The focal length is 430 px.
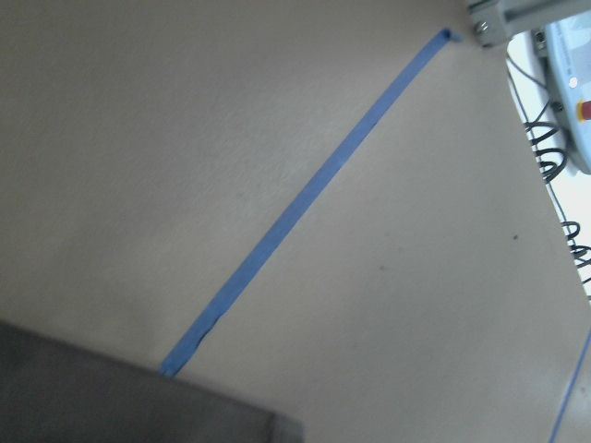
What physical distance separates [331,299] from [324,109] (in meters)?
0.108

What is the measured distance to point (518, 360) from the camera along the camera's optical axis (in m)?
0.386

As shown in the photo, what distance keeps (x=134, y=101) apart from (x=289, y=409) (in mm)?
170

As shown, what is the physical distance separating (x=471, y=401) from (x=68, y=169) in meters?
0.328

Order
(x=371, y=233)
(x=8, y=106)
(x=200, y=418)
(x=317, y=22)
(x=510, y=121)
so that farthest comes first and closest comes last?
1. (x=510, y=121)
2. (x=371, y=233)
3. (x=317, y=22)
4. (x=200, y=418)
5. (x=8, y=106)

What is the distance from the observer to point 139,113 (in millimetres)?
179

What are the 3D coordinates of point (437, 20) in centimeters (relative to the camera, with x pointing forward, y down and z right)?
(30.3, -14.4, 10.0)

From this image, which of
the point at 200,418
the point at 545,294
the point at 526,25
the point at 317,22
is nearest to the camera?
the point at 200,418

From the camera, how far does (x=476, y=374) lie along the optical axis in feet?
1.129

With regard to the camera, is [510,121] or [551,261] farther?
[551,261]

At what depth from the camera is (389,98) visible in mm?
274

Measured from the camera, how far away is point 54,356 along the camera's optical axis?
0.519 ft

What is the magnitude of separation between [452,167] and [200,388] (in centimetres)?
23.3

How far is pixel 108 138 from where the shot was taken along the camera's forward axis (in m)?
0.172

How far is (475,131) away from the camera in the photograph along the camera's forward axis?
336 mm

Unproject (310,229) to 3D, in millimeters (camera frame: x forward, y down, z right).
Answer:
(236, 3, 8)

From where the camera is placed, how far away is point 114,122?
17.3 cm

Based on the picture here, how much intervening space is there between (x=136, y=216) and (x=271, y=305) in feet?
0.270

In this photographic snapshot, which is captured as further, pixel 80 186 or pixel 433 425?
pixel 433 425

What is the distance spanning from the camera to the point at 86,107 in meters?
0.166

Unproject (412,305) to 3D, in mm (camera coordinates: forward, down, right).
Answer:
(291, 55, 79)

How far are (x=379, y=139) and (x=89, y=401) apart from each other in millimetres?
207
